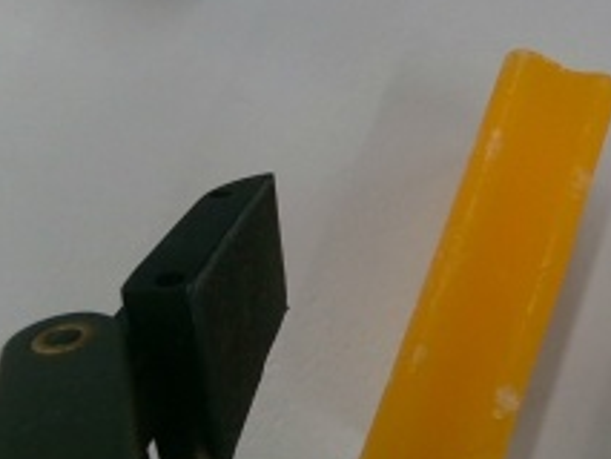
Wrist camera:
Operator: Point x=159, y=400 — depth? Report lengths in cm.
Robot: 8 centimeters.
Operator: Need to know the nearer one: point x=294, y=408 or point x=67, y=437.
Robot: Point x=67, y=437.
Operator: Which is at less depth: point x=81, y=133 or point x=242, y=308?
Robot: Point x=242, y=308.
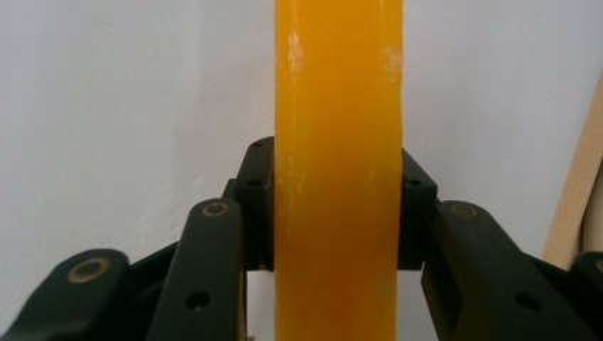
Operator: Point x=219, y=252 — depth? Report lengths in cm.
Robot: 6 centimeters.
